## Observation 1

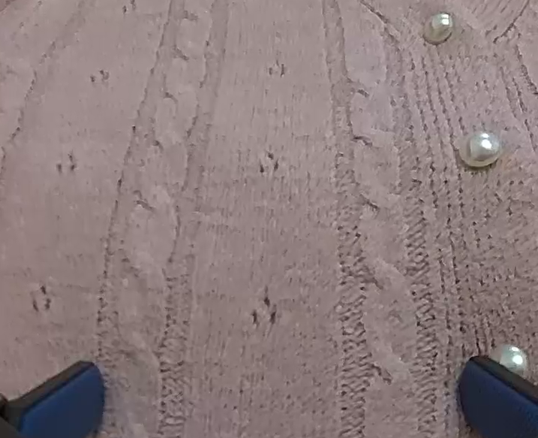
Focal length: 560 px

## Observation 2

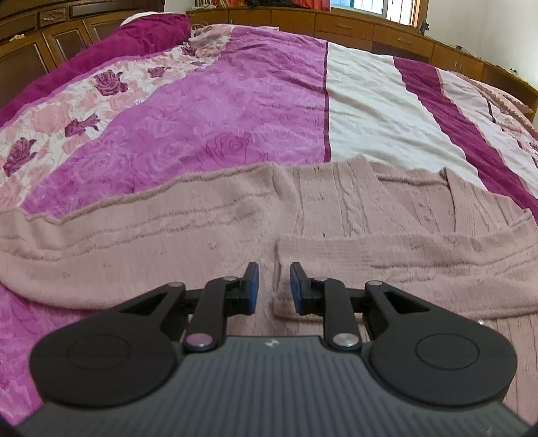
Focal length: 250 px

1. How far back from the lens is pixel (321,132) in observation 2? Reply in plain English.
Around 39.7 centimetres.
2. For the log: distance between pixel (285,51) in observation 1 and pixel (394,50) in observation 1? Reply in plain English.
Straight line: 4.2 centimetres.
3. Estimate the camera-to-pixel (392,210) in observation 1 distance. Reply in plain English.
Estimated at 15.9 centimetres.
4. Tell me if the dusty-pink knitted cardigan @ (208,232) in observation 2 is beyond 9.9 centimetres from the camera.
yes
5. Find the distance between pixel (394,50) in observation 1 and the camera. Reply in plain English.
19.8 centimetres or so.
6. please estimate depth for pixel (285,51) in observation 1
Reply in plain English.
It's 20.7 centimetres away.
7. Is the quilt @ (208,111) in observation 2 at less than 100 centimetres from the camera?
yes
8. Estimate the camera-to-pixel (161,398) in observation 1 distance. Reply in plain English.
Around 14.3 centimetres.
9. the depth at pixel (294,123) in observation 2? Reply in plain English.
Approximately 41.6 centimetres.
